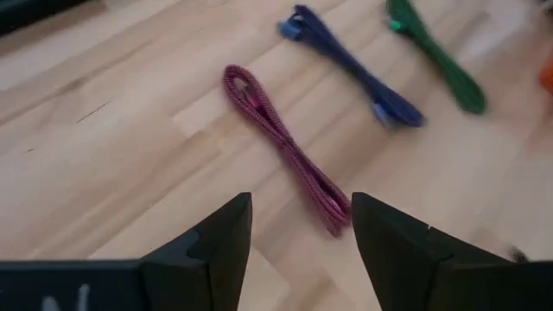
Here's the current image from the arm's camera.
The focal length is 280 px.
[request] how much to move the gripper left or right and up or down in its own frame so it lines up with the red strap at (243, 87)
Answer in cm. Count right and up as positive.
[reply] (-4.2, 3.0)
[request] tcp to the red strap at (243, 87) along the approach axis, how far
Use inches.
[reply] 6.1
